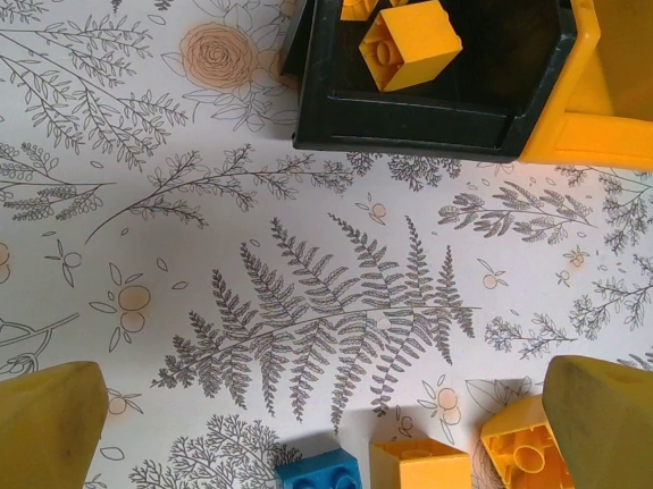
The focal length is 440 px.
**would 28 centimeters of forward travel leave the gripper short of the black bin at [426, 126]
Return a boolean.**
false

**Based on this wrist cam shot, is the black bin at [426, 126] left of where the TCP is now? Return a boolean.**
false

